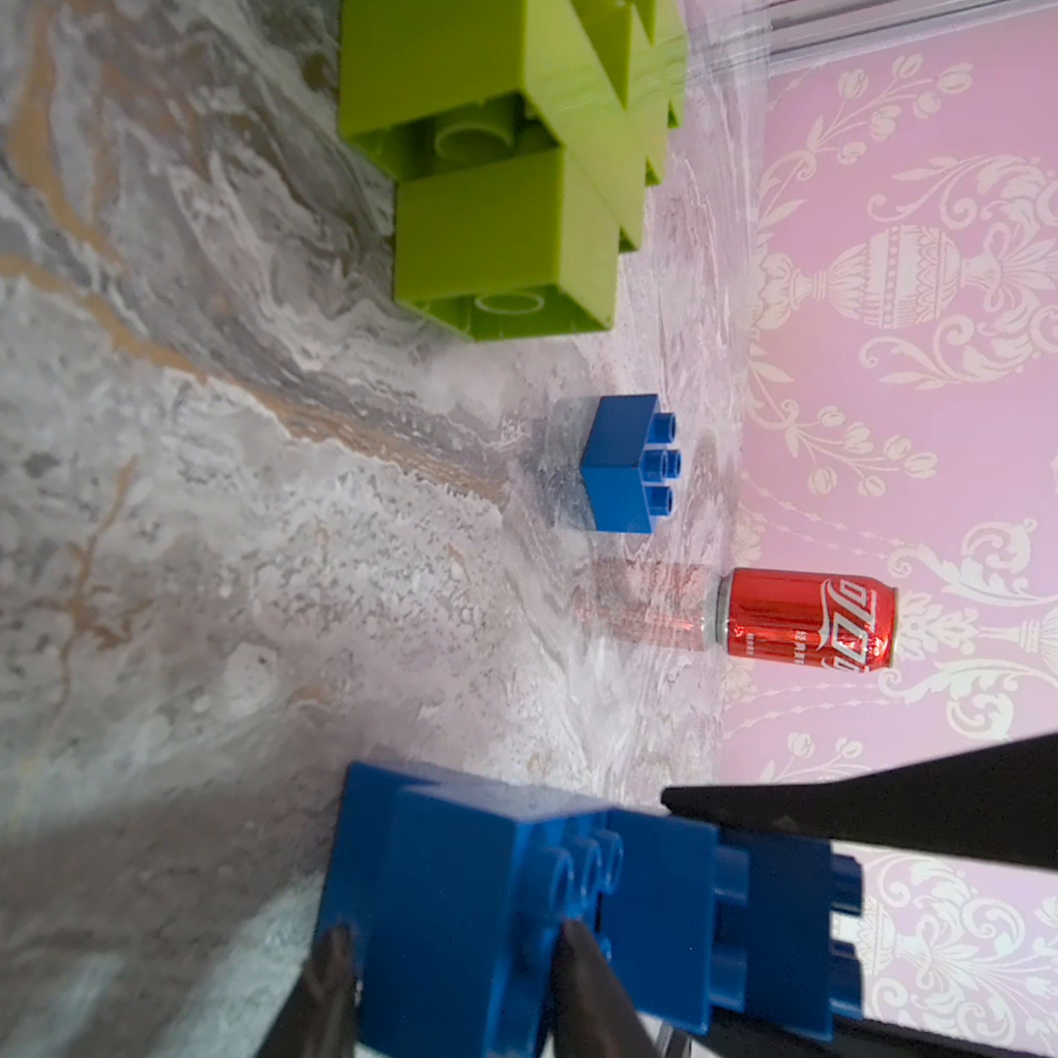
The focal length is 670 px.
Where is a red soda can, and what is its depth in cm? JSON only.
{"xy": [806, 618], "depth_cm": 48.1}
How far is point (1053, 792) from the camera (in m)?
0.098
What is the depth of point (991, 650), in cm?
57.1
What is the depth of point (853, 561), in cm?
61.4
